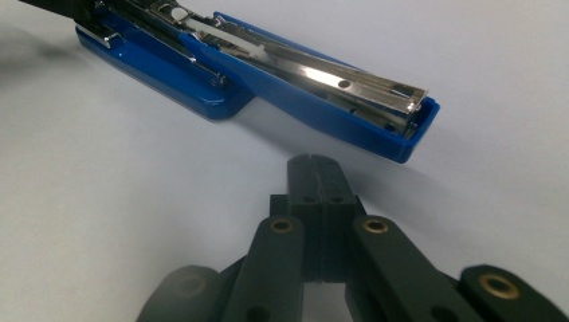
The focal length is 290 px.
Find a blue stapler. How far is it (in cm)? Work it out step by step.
Pixel: (210, 59)
Edges: (207, 116), (243, 22)
Apparent span = √((243 - 207)² + (116 - 22)²) = 101 px
True span ≈ 4.7 cm
Depth = focal length · true span / apparent span = 290 · 4.7 / 101 = 13.5 cm
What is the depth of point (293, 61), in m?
0.116
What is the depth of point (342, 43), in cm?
17.7
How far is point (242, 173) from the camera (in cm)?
12.8
